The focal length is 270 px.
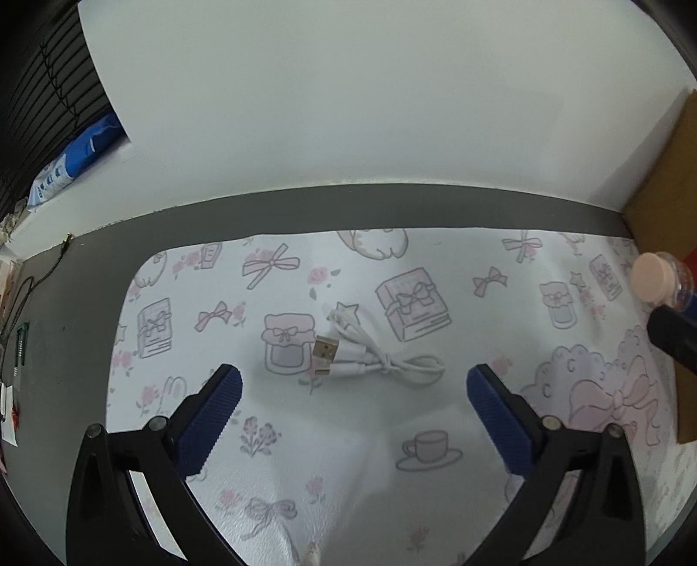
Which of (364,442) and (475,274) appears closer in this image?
(364,442)

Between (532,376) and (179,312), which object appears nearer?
(532,376)

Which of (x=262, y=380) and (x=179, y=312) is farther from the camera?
(x=179, y=312)

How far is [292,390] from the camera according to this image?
0.134 meters

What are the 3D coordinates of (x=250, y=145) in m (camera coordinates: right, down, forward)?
(-0.077, -0.104, 0.165)

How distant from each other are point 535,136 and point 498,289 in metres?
0.129

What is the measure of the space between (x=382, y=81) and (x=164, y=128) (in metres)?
0.158

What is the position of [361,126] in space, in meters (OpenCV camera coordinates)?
(0.004, -0.110, 0.158)

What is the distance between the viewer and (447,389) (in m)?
0.132

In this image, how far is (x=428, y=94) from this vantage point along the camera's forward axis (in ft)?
0.438

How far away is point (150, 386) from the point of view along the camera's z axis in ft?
0.435

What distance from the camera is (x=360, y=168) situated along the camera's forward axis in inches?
7.61

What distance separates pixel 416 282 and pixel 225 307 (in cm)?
12.3

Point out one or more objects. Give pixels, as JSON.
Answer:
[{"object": "grey table", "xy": [74, 349]}, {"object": "coiled white USB cable", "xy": [370, 352]}]

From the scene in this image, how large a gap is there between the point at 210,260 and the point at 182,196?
0.086 meters

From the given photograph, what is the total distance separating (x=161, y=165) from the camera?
16.3 cm

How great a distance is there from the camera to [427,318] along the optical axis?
0.495ft

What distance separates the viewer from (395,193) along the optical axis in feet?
0.648
